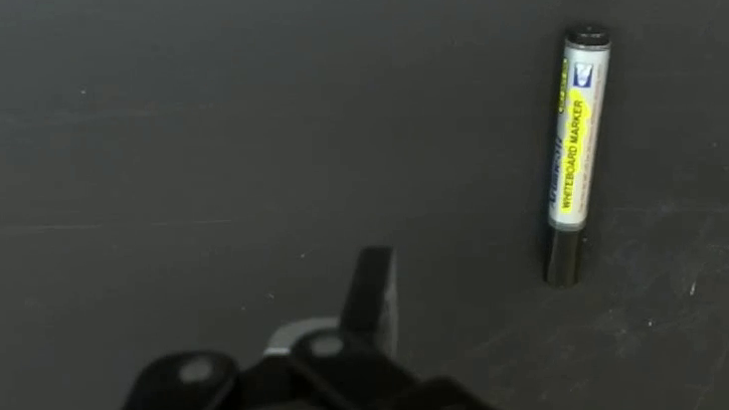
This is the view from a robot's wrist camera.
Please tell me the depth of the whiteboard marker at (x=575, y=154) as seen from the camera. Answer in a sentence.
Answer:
It's roughly 31.2 cm from the lens.
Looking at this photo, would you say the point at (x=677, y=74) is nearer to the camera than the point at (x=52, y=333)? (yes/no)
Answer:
yes
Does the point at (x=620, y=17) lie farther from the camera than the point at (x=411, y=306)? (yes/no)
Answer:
no
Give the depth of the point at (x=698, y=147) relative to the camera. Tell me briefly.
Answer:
32.2 cm or so.
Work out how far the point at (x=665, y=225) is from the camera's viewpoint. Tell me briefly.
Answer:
34.3 cm, roughly.
